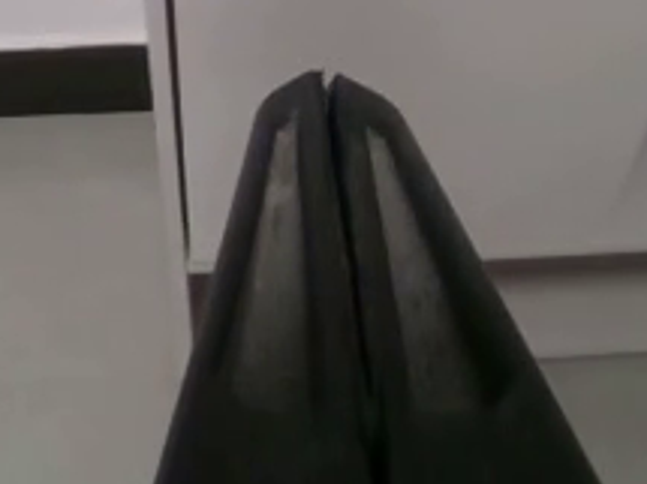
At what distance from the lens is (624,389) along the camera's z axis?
2.540 ft

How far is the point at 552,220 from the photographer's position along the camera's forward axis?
24.47 inches

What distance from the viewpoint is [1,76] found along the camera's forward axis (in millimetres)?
815

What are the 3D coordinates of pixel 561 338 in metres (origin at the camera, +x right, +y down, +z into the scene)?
(0.177, 0.072, 0.773)

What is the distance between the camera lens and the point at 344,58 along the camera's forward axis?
48.5 centimetres

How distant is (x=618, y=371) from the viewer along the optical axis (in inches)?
30.83

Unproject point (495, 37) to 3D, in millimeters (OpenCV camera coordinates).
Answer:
(83, -103, 489)

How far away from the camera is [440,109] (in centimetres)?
52.5

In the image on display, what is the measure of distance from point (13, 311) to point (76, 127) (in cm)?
18.3

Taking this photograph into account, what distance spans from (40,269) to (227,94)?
1.133ft

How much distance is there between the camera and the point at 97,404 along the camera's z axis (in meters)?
0.72

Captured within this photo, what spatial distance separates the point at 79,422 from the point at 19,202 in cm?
20.3

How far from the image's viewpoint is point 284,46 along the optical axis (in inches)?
18.59

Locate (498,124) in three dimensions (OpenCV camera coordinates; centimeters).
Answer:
(9.3, -6.5, 54.1)

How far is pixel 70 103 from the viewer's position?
33.37 inches
